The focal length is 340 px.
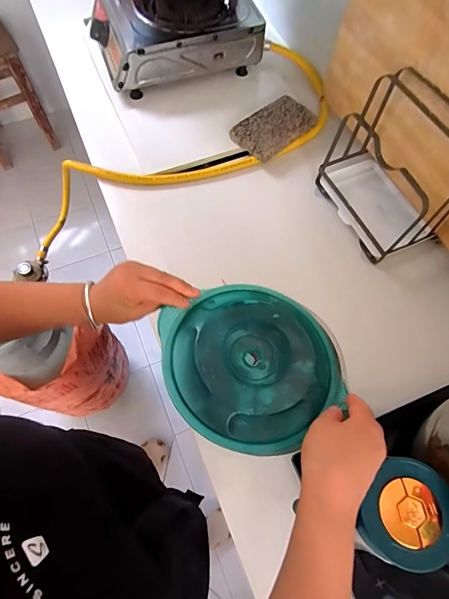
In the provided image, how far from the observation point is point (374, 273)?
2.259ft

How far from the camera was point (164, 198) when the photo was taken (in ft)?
2.49

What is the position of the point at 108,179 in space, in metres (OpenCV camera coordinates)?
(-0.253, -0.258, 0.759)

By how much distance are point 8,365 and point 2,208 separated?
4.107ft

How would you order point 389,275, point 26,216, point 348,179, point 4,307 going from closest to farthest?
point 4,307
point 389,275
point 348,179
point 26,216

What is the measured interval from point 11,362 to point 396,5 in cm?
107.0

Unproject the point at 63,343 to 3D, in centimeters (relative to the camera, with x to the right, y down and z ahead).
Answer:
(-42.7, 12.0, 88.6)

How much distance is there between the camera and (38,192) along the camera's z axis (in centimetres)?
179.0

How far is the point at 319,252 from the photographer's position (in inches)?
28.78

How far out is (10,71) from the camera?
1.58 meters

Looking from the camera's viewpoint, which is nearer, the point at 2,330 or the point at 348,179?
the point at 2,330

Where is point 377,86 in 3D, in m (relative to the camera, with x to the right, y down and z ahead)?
(0.259, -0.358, 0.617)

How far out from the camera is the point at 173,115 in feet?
2.85

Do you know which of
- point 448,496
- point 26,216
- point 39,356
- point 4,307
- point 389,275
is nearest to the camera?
point 448,496

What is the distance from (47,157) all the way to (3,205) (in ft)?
1.19

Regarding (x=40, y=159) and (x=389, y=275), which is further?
(x=40, y=159)

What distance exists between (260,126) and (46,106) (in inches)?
66.67

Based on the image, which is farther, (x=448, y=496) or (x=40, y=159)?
(x=40, y=159)

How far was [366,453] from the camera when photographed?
0.29 metres

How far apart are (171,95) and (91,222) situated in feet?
3.05

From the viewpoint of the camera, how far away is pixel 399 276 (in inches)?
26.48

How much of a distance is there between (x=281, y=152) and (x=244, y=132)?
0.10m

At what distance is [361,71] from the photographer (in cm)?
70.0
